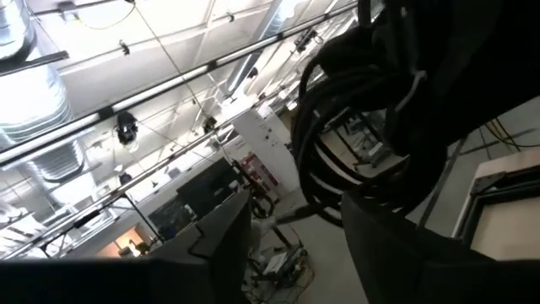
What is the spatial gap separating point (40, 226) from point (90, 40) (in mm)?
2798

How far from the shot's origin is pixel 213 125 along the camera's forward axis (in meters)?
5.027

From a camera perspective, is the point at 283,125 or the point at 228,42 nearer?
the point at 228,42

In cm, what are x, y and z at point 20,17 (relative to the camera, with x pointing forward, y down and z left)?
(146.3, -73.9, 135.6)

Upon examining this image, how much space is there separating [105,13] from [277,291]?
9.843 ft

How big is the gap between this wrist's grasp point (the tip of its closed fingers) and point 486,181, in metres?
0.642

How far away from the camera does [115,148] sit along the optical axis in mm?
4003

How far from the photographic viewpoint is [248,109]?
5.101 meters

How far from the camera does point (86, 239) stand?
397.2 cm

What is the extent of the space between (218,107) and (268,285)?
3.229 metres

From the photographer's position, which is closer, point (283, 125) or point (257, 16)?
point (257, 16)

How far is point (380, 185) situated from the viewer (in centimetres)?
12.5

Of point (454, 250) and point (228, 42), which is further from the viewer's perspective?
point (228, 42)

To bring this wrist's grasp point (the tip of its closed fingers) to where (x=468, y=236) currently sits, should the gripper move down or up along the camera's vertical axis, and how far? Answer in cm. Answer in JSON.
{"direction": "down", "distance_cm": 13.2}

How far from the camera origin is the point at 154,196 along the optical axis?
15.103 ft

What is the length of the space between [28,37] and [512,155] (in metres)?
2.270

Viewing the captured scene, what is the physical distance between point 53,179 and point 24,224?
109.0cm

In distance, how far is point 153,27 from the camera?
280.8 centimetres

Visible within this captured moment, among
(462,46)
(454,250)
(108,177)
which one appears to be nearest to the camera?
(454,250)

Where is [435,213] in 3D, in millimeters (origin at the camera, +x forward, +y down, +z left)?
(2175, 470, -1311)

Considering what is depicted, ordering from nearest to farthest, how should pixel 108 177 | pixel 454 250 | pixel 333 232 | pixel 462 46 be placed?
pixel 454 250
pixel 462 46
pixel 333 232
pixel 108 177

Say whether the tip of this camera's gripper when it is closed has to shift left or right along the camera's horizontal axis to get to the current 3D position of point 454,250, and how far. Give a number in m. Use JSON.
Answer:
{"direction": "right", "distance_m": 0.031}

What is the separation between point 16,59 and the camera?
160.0 centimetres

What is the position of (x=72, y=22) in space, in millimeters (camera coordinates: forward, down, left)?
(2158, -1055, 1599)

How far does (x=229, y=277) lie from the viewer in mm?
73

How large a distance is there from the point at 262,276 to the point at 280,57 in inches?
142.82

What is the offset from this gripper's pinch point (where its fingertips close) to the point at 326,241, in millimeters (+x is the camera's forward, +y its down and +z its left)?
(2989, 972, -600)
